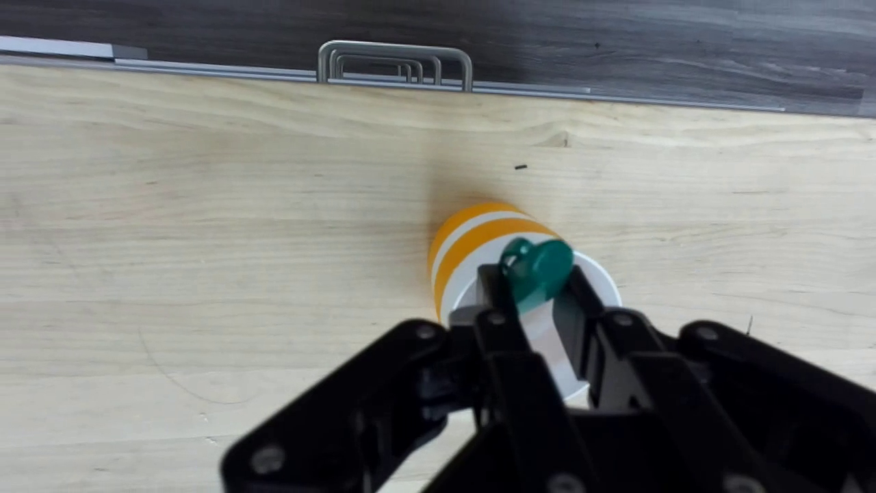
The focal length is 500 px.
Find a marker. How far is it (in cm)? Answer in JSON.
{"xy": [547, 263], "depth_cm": 14.9}
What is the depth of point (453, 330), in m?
0.130
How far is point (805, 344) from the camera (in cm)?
33.3
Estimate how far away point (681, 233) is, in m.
0.290
